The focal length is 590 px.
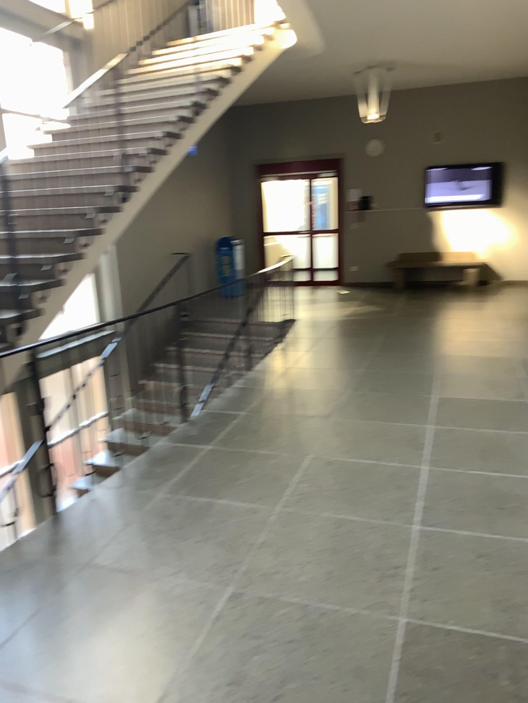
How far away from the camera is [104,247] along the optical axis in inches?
185

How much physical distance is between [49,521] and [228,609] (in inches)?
47.1

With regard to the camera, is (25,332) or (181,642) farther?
(25,332)

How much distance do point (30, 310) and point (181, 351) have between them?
126 cm

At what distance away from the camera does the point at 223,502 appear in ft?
10.2

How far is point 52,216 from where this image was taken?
4582mm

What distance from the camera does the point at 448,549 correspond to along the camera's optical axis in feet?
8.54

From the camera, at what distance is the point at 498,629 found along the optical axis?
6.95ft

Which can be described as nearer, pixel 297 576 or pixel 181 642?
pixel 181 642

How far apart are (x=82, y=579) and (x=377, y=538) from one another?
1.32 metres

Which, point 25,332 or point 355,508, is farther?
point 25,332

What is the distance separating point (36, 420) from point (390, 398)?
2.75 meters

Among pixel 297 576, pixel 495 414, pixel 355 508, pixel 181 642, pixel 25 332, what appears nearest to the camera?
pixel 181 642

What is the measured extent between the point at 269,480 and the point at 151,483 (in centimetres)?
68

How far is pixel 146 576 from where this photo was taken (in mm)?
2510

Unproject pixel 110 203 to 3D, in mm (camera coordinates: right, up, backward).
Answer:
(-1255, 1185, -4734)

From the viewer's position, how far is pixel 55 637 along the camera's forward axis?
217 cm

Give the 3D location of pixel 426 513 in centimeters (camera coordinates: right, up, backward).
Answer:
(80, -82, -291)

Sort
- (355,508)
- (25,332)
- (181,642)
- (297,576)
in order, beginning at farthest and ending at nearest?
(25,332), (355,508), (297,576), (181,642)

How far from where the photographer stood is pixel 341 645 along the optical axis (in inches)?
81.3

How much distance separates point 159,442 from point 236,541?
134 centimetres

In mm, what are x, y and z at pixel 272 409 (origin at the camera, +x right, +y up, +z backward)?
(55, -463, -4531)

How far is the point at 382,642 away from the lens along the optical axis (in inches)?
81.6
